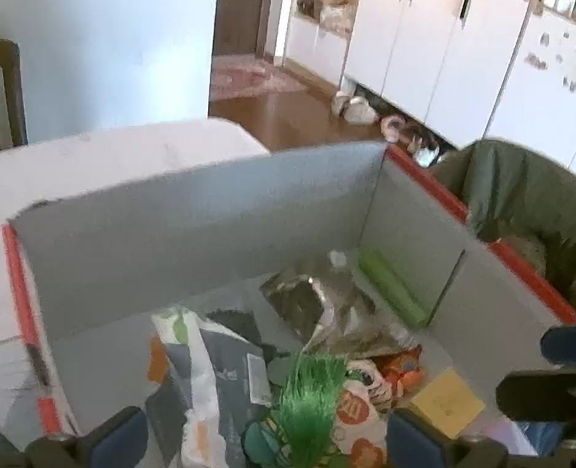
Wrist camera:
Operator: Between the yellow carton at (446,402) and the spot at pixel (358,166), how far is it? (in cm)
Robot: That's roughly 19.5 cm.
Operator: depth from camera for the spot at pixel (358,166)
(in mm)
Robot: 350 mm.
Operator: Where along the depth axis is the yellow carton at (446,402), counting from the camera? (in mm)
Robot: It's 214 mm away.
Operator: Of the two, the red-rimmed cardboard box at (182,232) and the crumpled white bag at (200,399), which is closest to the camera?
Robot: The crumpled white bag is in front.
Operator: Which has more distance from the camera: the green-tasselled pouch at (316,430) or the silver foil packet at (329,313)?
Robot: That would be the silver foil packet.
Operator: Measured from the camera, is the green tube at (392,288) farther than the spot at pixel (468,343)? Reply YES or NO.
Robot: YES.
